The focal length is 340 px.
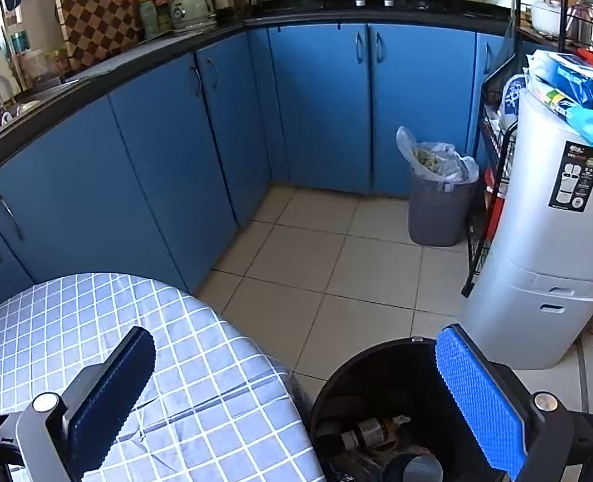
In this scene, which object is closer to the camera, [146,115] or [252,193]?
[146,115]

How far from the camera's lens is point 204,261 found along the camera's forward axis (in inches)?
46.14

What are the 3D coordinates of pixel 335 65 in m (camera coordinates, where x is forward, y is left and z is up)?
(1.122, -0.142, 0.633)

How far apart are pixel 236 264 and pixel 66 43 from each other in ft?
3.342

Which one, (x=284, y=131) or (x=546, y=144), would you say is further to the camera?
(x=284, y=131)

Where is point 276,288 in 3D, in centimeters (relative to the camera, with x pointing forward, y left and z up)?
(116.5, 6.9, -16.2)

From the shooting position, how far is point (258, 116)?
1.339 metres

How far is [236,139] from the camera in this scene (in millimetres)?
1220

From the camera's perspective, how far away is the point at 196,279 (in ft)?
3.706

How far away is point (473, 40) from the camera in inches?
35.17

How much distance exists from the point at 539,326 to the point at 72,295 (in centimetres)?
97.3

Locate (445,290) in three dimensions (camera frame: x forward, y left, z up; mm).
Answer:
(1069, -500, -165)

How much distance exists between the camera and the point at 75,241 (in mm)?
640

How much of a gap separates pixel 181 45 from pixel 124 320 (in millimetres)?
828

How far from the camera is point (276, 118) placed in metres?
1.360

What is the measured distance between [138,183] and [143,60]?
0.321 m

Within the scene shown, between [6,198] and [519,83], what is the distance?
1.096m

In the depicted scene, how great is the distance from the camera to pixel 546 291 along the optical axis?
2.044ft

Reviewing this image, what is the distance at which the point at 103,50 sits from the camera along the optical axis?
3.097 ft

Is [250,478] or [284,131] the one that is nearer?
[250,478]

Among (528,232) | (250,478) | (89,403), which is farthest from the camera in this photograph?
(528,232)

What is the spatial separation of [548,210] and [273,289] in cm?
88.0

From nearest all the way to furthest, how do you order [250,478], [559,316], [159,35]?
[250,478] < [559,316] < [159,35]
